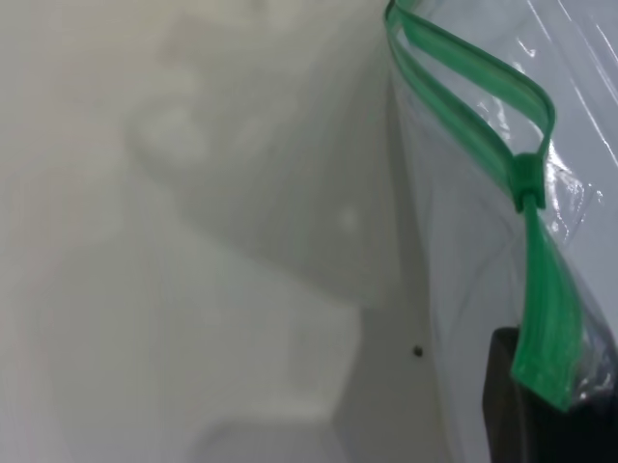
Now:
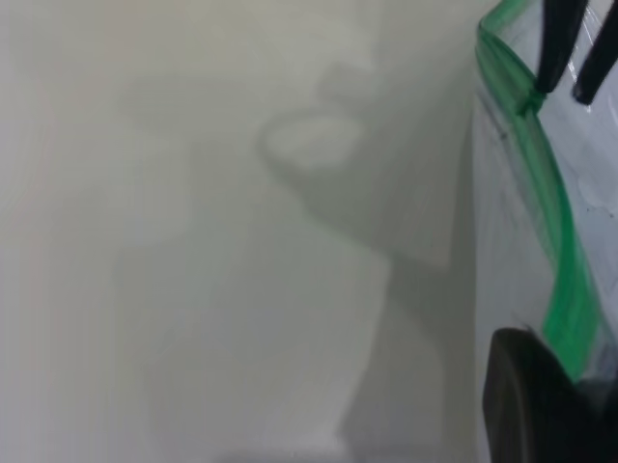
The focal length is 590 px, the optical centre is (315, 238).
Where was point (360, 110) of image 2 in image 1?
[244, 128]
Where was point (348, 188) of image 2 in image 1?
[239, 222]
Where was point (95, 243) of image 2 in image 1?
out of view
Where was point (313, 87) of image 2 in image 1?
[187, 107]
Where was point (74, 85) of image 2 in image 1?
out of view
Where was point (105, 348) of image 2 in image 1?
out of view
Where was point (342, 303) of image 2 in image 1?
[245, 359]
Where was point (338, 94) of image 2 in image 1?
[217, 112]
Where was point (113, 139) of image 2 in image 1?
out of view
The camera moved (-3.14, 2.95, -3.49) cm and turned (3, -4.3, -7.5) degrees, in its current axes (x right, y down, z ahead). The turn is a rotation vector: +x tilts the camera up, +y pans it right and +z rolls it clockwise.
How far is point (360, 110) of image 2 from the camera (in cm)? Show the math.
Match in image 1: (244, 128)
Lens distortion: small
Corrected for the turn = (244, 128) rotated by (-3, 4.3, 7.5) degrees = (302, 155)
Shift in x = 302 - 360 = -58 px
Pixels from centre = 302 - 315 = -13 px
Depth = (focal length * move right - pixels from centre * move ahead) / shift = (590 * (-3.14) - (-13) * (-3.49)) / (-58) = (-1852.6 - 45.37) / (-58) = -1897.97 / (-58) = 32.7 cm
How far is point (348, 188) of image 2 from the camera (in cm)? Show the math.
Match in image 1: (239, 222)
Lens distortion: small
Corrected for the turn = (239, 222) rotated by (-3, 4.3, 7.5) degrees = (284, 246)
Shift in x = 284 - 348 = -64 px
Pixels from centre = 284 - 315 = -31 px
Depth = (focal length * move right - pixels from centre * move ahead) / shift = (590 * (-3.14) - (-31) * (-3.49)) / (-64) = (-1852.6 - 108.19) / (-64) = -1960.79 / (-64) = 30.6 cm
